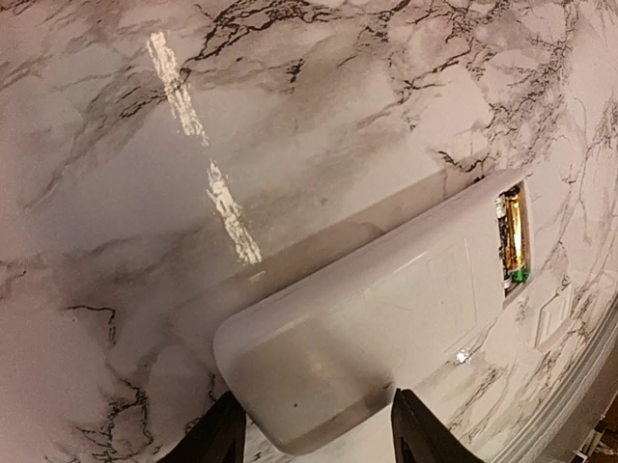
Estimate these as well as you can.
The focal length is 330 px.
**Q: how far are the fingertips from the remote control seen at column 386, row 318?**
My estimate: 0.036 meters.

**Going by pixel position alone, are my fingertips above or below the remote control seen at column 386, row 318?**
The fingertips appear below the remote control seen at column 386, row 318 in the photo.

